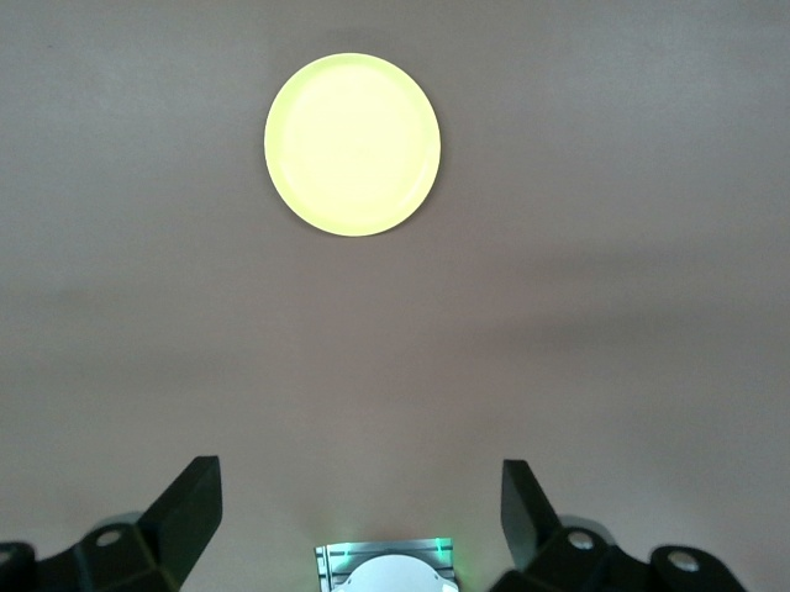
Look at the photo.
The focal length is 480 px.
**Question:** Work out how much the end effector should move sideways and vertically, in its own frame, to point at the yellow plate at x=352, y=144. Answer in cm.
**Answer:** 3.5 to the left, then 18.3 up

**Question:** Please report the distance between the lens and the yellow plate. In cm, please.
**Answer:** 51.4

